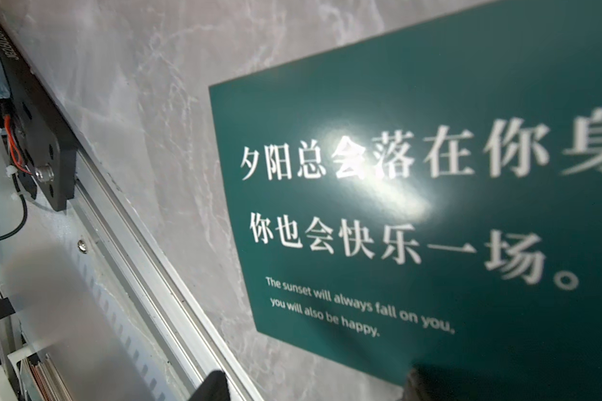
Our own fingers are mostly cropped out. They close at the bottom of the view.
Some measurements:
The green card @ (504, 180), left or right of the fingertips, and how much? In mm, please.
My estimate is 40 mm to the right.
